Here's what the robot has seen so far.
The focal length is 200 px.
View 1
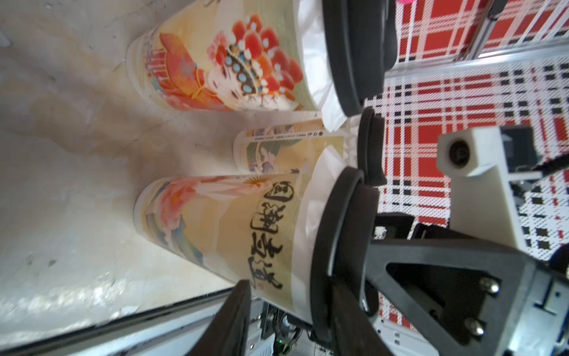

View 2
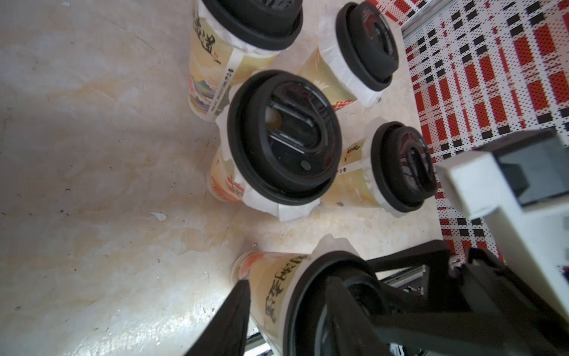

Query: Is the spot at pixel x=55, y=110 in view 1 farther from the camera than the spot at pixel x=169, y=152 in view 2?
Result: no
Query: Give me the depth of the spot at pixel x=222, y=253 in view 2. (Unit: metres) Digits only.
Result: 0.265
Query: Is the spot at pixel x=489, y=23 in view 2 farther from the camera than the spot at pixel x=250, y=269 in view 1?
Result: yes
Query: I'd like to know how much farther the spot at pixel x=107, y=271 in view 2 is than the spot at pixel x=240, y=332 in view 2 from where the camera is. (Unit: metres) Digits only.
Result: 0.124
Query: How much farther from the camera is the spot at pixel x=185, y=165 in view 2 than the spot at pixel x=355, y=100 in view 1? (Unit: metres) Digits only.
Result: 0.160
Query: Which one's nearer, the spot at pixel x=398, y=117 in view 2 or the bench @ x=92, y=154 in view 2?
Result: bench @ x=92, y=154 in view 2
